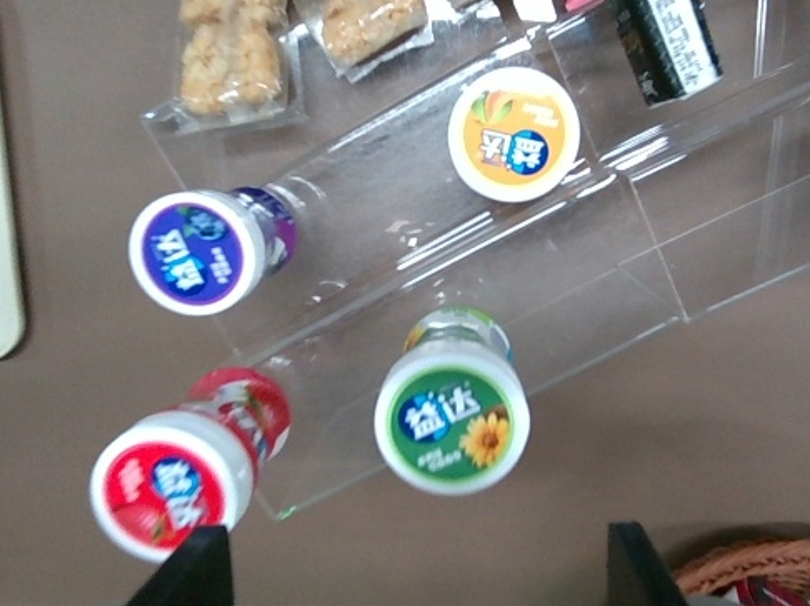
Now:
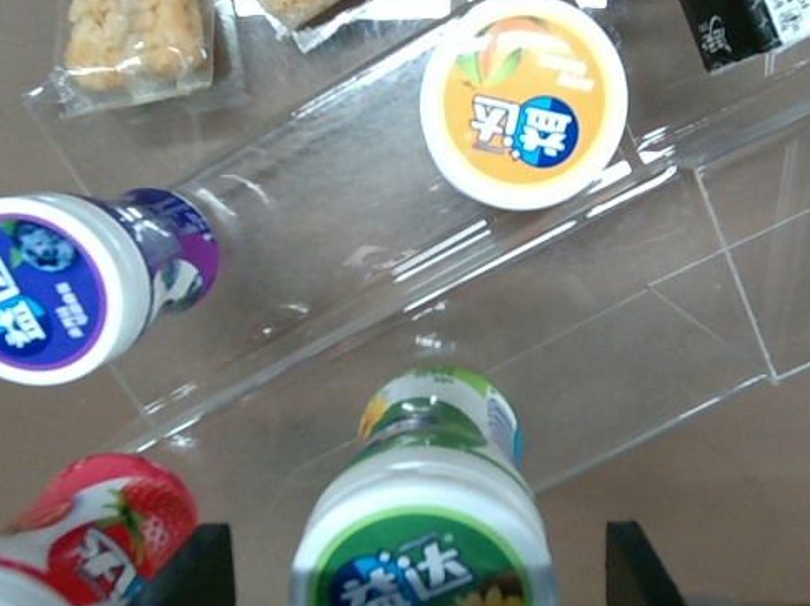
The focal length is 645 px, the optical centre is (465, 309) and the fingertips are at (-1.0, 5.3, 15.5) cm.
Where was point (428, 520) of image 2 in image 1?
[455, 374]
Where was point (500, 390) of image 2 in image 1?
[498, 323]
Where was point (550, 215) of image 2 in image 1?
[532, 206]
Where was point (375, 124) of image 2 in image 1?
[411, 141]
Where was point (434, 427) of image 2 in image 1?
[456, 334]
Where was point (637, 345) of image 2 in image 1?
[592, 294]
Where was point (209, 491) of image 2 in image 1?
[296, 397]
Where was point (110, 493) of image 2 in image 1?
[240, 388]
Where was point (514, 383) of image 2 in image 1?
[507, 321]
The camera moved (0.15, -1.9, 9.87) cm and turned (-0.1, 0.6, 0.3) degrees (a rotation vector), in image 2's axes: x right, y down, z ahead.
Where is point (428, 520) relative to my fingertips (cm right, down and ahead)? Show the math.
Same point in image 1: (455, 374)
Lens distortion: small
With the camera's turn undone = (455, 374) rotated by (0.1, -0.6, -0.3) degrees = (449, 373)
Shift in y = 373 - 520 = -147 px
Pixels from centre = 373 - 309 = 64 px
Depth = (focal length * move down - pixels from centre * move ahead) / shift = (645 * (-1.9) - 64 * 9.87) / (-147) = (-1225.5 - 631.68) / (-147) = -1857.18 / (-147) = 12.6 cm
Right of the camera = (x - centre x) * depth / focal length = (428 - 465) * 12.6 / 645 = -0.7 cm
Down from the camera = (y - centre y) * depth / focal length = (520 - 309) * 12.6 / 645 = 4.1 cm
Offset = (right, down, depth) - fingertips = (-0.7, 4.1, 12.6) - (-1.0, 5.3, 15.5) = (0.3, -1.2, -2.9) cm
Between the fingers? maybe
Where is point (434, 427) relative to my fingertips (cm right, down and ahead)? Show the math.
Same point in image 1: (456, 334)
Lens distortion: small
With the camera's turn undone = (456, 334) rotated by (0.1, -0.6, -0.3) degrees = (449, 333)
Shift in y = 333 - 427 = -94 px
Pixels from centre = 333 - 309 = 24 px
Depth = (focal length * move down - pixels from centre * move ahead) / shift = (645 * (-1.9) - 24 * 9.87) / (-94) = (-1225.5 - 236.88) / (-94) = -1462.38 / (-94) = 15.6 cm
Right of the camera = (x - centre x) * depth / focal length = (434 - 465) * 15.6 / 645 = -0.7 cm
Down from the camera = (y - centre y) * depth / focal length = (427 - 309) * 15.6 / 645 = 2.9 cm
Offset = (right, down, depth) - fingertips = (-0.7, 2.9, 15.6) - (-1.0, 5.3, 15.5) = (0.3, -2.4, 0.1) cm
Between the fingers? no
